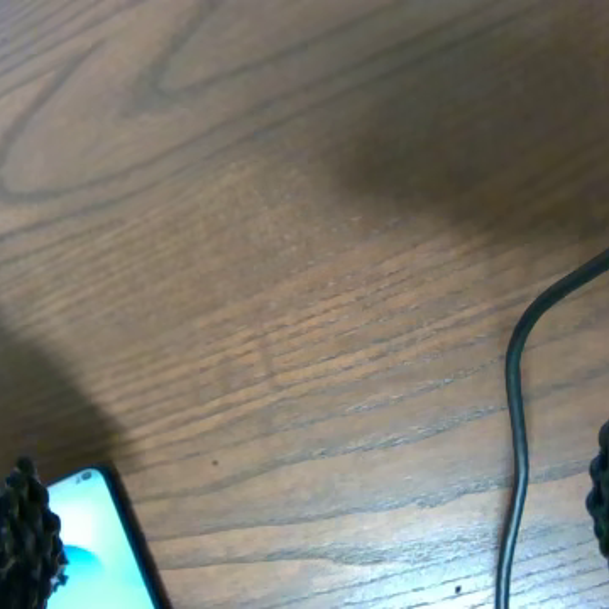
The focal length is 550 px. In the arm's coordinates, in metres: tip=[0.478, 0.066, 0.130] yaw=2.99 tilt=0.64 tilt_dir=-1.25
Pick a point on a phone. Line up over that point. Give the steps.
Phone: pixel (114, 581)
Spot straight below the gripper: (413, 431)
Error right in the picture ~ -0.137 m
Error up in the picture ~ -0.071 m
Picture right, in the arm's axes = (cos(yaw), sin(yaw)) = (cos(2.99), sin(2.99)) = (-0.989, 0.151)
Picture up, in the arm's axes = (-sin(yaw), cos(yaw)) = (-0.151, -0.989)
Move = error right * picture right + error up * picture up = -0.137 * (-0.989, 0.151) + (-0.071) * (-0.151, -0.989) = (0.146, 0.050) m
Goal = tip + move = (0.478, 0.066) + (0.146, 0.050) = (0.624, 0.116) m
Distance to move = sqrt(0.146**2 + 0.050**2) = 0.154 m
Lined up before the move (within 0.02 m)? 0.154 >= 0.02, so no
